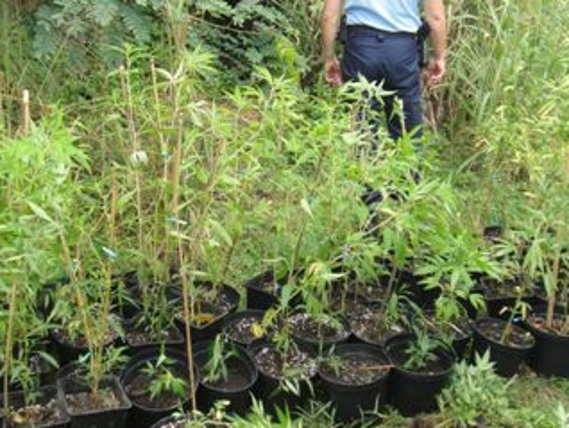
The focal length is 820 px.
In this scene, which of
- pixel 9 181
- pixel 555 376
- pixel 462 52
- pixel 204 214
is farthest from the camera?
pixel 462 52

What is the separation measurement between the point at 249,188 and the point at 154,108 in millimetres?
480

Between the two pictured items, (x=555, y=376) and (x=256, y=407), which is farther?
(x=555, y=376)

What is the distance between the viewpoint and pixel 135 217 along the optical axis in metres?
3.25

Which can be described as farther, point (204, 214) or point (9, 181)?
point (204, 214)

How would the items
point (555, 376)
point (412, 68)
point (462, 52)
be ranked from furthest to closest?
point (462, 52), point (412, 68), point (555, 376)

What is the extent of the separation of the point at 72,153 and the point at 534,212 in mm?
1812

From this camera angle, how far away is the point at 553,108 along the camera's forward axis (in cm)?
371

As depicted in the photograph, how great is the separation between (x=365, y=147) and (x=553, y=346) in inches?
45.1

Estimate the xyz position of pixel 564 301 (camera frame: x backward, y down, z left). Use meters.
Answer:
(-3.60, 0.38, -1.22)

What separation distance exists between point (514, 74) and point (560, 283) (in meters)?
1.77

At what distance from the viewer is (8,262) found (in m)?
2.35

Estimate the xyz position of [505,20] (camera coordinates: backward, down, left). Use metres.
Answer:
(-5.46, -1.30, -1.48)

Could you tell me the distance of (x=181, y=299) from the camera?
3403 mm

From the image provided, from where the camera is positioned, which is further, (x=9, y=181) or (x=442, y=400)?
(x=442, y=400)

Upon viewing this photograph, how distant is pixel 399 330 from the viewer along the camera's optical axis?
3.37 metres

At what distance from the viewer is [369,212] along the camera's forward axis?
119 inches

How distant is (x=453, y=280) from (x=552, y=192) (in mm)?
837

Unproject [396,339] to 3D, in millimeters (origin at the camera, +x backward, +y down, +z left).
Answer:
(-3308, 501, -448)

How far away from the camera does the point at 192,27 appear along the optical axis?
4806mm

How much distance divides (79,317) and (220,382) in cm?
56

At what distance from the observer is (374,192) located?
333 cm

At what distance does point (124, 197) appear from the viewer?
2.89m
